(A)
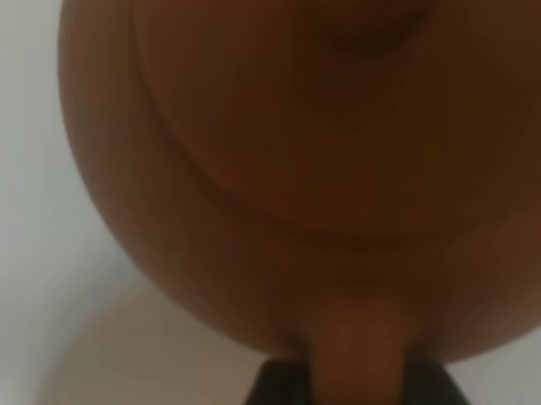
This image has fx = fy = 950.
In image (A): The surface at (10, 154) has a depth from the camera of 0.23 m.
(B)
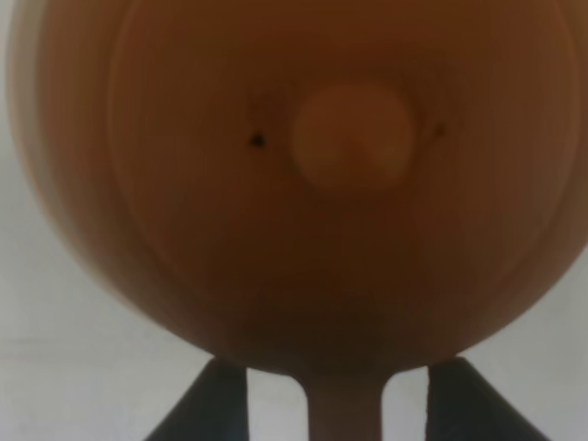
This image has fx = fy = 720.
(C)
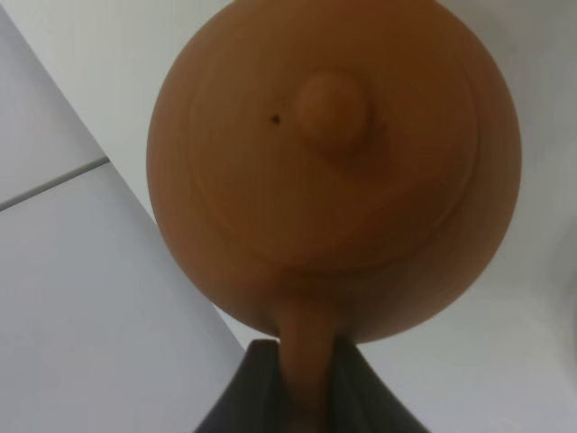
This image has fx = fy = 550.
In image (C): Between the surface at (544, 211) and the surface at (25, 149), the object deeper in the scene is the surface at (25, 149).
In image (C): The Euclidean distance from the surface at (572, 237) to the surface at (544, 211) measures 0.01 m.
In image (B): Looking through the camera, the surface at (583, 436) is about 0.17 m away.
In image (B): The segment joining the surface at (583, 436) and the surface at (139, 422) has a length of 0.10 m.
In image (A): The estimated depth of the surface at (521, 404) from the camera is 0.22 m.
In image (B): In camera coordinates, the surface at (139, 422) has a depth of 0.16 m.
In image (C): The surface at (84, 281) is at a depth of 0.32 m.
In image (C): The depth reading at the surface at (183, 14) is 0.20 m.
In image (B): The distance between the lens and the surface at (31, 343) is 0.15 m.
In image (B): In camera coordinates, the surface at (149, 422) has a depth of 0.16 m.
